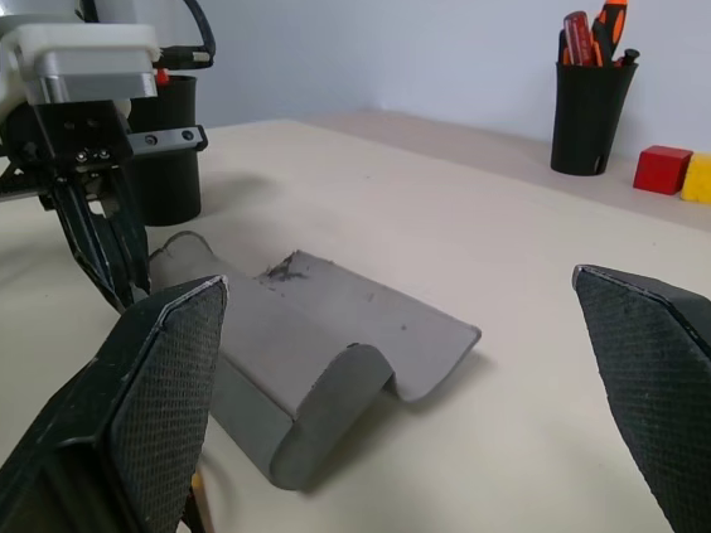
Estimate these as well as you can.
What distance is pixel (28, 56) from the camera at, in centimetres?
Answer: 18.1 cm.
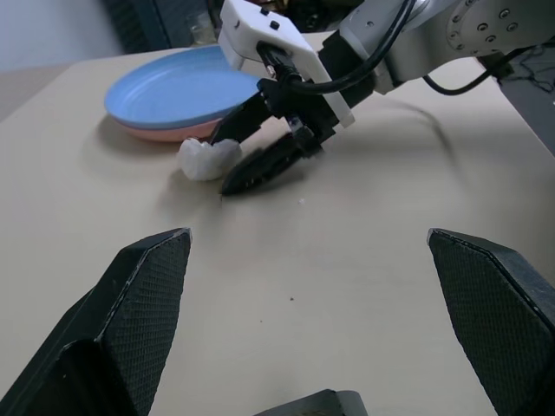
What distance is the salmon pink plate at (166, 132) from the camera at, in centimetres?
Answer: 31.5 cm.
